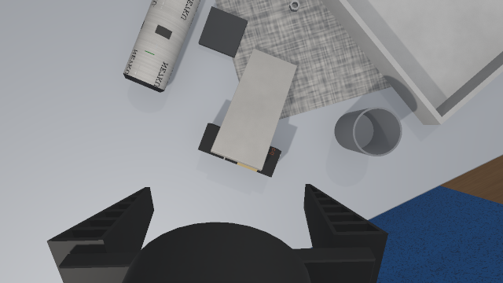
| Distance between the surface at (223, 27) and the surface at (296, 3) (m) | 0.105 |
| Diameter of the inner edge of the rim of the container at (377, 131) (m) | 0.054 |
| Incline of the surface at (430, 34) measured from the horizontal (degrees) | 0 |
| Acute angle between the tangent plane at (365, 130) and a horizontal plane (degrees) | 0 |
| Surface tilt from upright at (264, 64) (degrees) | 68 |
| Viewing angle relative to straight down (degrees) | 3 |
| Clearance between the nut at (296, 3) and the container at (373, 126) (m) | 0.157 |
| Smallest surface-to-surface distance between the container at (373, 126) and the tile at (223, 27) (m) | 0.169 |
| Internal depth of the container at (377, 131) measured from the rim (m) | 0.064 |
